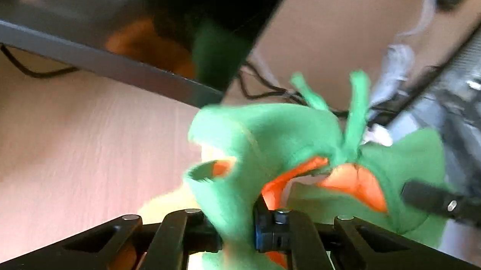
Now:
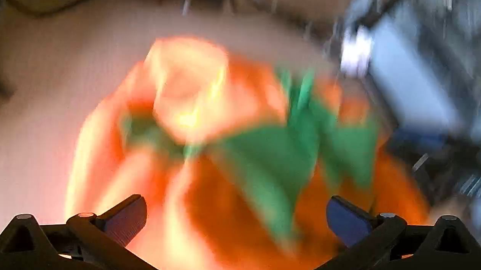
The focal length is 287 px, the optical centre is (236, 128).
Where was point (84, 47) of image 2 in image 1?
[76, 124]
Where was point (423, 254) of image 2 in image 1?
on the gripper
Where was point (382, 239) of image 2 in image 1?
on the gripper
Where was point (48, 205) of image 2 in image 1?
out of view
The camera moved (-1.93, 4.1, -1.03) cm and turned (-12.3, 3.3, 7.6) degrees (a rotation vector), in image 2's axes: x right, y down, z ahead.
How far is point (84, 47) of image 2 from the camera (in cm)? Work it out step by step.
In image 1: (76, 124)
Lens distortion: too large to triangulate
Estimated depth ≈ 21.7 cm
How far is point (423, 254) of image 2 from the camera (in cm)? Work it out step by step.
In image 1: it moves with the camera, so can't triangulate
Estimated depth ≈ 6.1 cm
